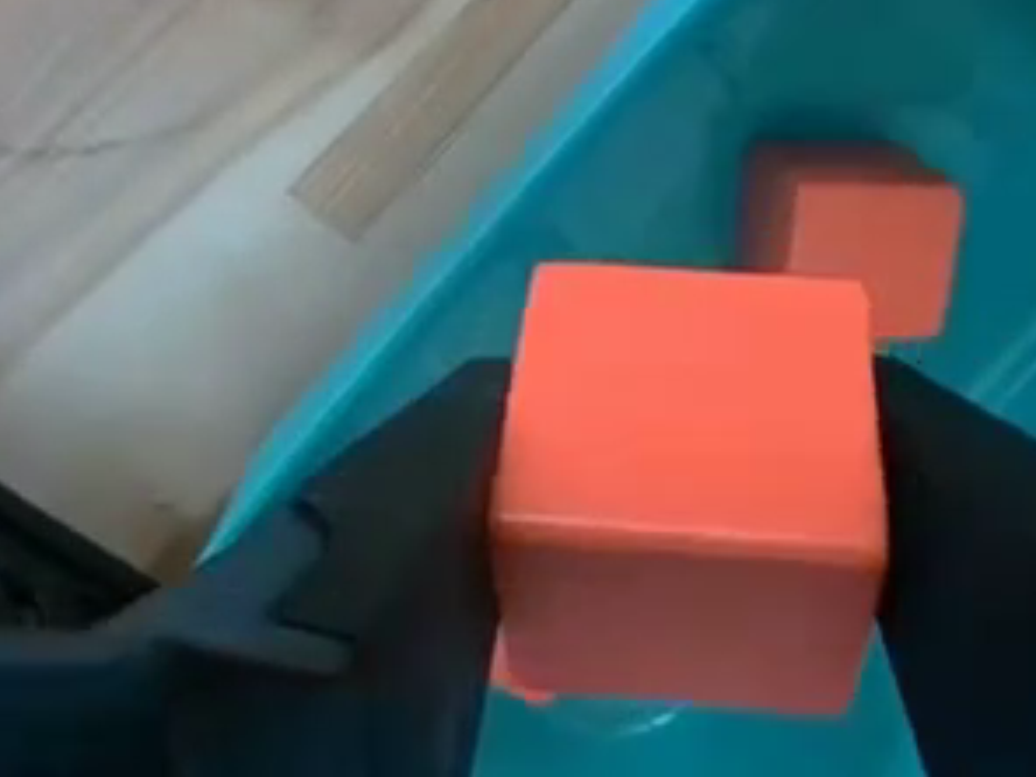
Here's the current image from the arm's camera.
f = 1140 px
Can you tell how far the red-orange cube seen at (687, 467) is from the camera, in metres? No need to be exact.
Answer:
approximately 0.09 metres
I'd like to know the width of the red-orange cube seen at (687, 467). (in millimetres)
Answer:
approximately 30 millimetres
